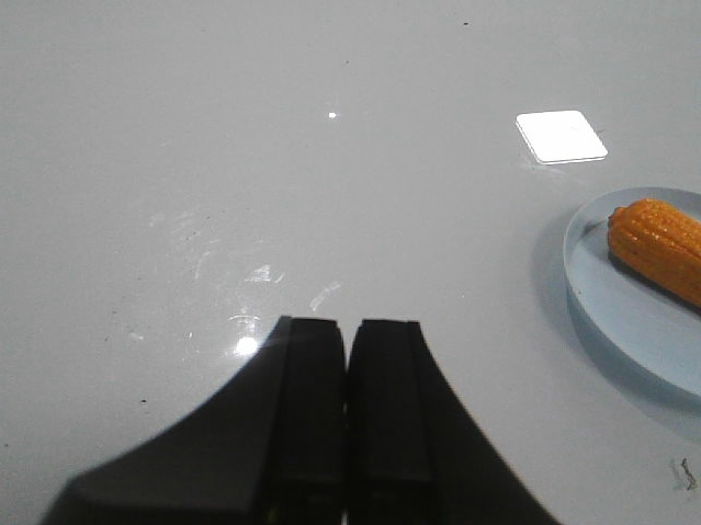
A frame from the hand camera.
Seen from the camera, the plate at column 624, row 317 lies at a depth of 374 millimeters.
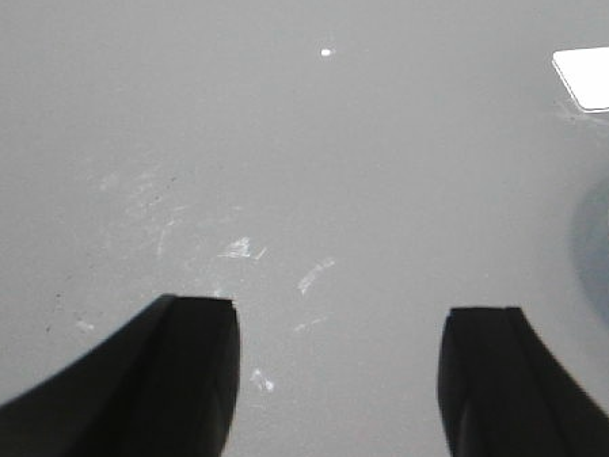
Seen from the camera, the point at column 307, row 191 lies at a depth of 421 millimeters.
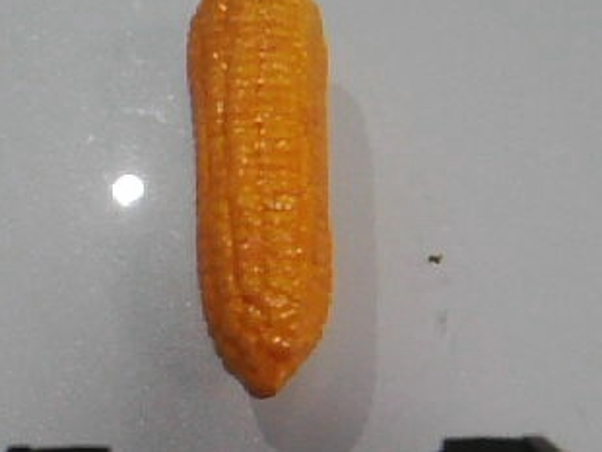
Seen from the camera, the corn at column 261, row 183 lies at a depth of 271 millimeters.
